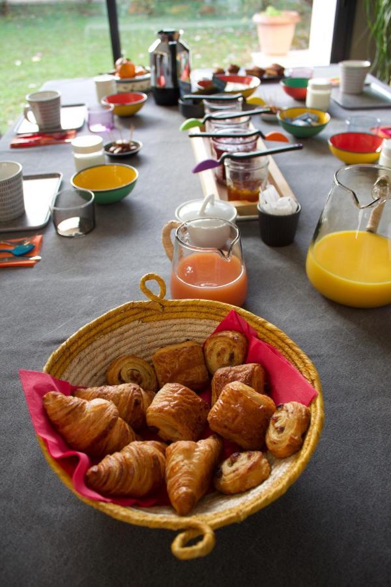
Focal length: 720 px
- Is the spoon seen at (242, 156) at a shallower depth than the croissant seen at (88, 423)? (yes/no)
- no
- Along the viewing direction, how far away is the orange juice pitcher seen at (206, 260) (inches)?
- 36.6 inches
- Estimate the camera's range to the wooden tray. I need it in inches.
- 50.0 inches
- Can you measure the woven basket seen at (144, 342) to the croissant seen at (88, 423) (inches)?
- 6.1 inches
